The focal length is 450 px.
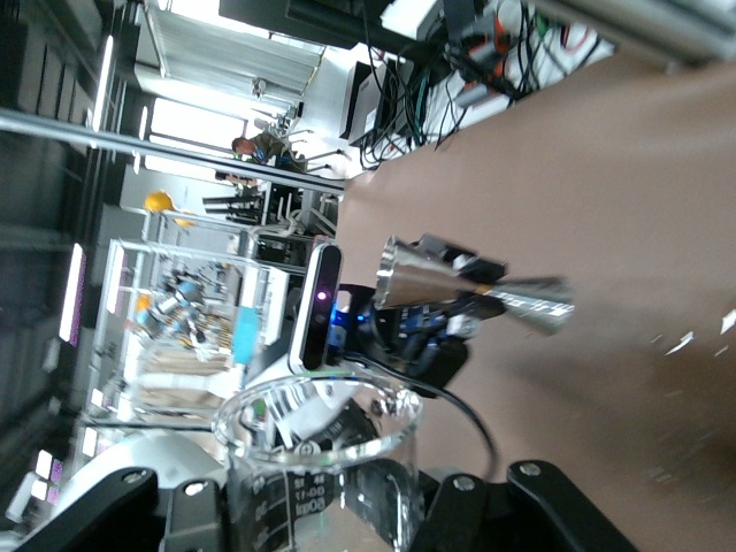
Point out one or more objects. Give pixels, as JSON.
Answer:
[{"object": "glass beaker", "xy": [316, 460]}]

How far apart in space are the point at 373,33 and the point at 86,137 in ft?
2.858

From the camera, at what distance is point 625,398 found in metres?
0.415

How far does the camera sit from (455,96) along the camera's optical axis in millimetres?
787

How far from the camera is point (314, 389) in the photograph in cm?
14.2

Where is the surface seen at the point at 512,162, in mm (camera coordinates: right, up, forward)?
(202, 164, 632)

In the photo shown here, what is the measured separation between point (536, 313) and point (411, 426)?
0.180 meters

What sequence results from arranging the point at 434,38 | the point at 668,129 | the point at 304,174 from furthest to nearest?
1. the point at 304,174
2. the point at 434,38
3. the point at 668,129

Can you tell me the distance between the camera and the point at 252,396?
5.38 inches

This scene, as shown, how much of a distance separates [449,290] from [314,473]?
0.189 meters

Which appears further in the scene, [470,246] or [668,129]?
[470,246]

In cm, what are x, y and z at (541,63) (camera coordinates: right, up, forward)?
(23.3, 29.2, 60.2)

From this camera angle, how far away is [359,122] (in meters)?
1.269

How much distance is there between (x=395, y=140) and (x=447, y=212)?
1.192ft

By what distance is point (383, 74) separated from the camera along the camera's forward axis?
1.128 meters

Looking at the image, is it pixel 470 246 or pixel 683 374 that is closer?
pixel 683 374

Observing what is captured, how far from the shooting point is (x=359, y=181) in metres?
1.324

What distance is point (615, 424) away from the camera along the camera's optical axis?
41.9 cm
